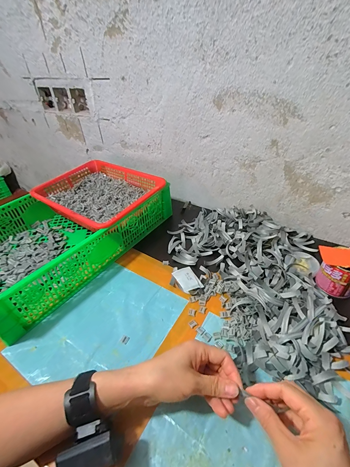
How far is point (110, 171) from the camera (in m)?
0.588
